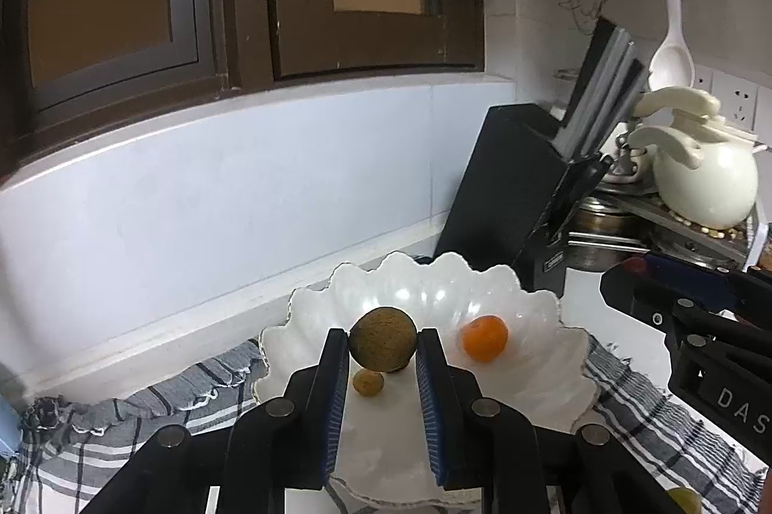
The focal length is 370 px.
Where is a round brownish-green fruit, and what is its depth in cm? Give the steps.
Location: (382, 339)
Endpoints: (348, 339), (416, 339)
Apparent size = 416 - 348 = 68 px
Actual size ≈ 2.2 cm
Distance = focal length · actual size / apparent size = 370 · 2.2 / 68 = 12.0 cm
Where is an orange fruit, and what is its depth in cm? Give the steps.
Location: (484, 339)
Endpoints: (463, 351), (507, 327)
Apparent size = √((507 - 463)² + (351 - 327)²) = 50 px
Actual size ≈ 4.8 cm
Distance = focal length · actual size / apparent size = 370 · 4.8 / 50 = 35.5 cm
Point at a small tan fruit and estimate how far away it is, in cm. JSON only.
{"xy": [368, 383], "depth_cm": 30.9}
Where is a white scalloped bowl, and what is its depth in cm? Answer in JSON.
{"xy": [541, 383], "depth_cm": 29.4}
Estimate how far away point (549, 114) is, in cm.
36.4
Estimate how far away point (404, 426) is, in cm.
28.6
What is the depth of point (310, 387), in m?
0.087
